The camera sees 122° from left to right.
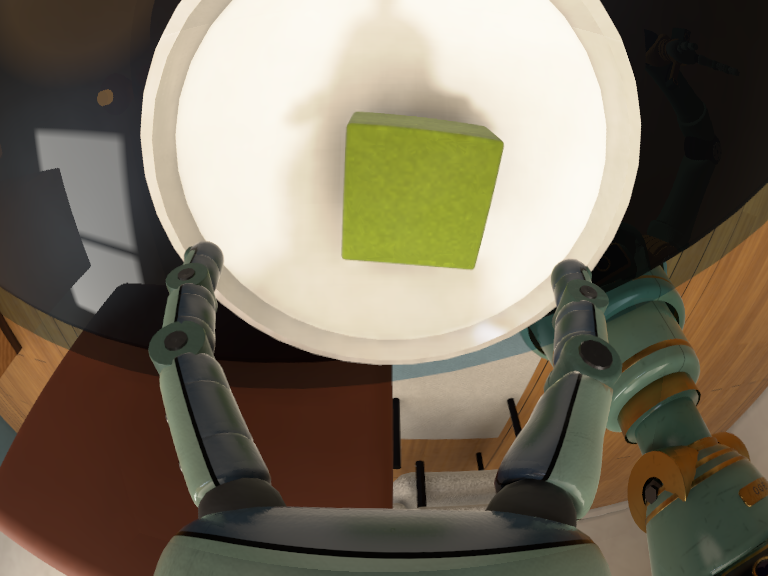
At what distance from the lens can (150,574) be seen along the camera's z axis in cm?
16.8

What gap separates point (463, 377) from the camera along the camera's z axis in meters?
1.407

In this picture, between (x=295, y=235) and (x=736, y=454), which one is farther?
(x=736, y=454)

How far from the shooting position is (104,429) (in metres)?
0.258

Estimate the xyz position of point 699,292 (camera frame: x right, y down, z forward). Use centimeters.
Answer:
(137.9, 2.0, 116.0)

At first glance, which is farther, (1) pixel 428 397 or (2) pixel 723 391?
(2) pixel 723 391

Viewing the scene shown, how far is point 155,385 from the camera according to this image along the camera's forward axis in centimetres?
31.1

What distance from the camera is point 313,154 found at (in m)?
0.154

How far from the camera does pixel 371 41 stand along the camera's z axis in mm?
123

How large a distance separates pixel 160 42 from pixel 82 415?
35.4cm

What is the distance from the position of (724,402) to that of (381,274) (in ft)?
10.393

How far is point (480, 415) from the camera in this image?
5.194ft

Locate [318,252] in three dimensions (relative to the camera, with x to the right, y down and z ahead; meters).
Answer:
(-0.034, -0.018, 0.185)

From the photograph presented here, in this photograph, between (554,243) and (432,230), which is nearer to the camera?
(432,230)

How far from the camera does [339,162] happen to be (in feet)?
0.512

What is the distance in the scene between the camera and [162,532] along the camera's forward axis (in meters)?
0.198

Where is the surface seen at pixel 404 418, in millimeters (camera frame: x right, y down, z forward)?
(94, 600, 1590)

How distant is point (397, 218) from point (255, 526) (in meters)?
0.109

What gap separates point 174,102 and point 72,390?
0.354 meters

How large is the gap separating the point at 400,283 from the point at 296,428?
18.1 cm

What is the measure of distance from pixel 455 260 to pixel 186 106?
13.5cm

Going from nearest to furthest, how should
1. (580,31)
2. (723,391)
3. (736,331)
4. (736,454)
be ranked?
1. (580,31)
2. (736,454)
3. (736,331)
4. (723,391)

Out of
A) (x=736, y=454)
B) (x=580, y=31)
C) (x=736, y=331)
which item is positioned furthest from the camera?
(x=736, y=331)
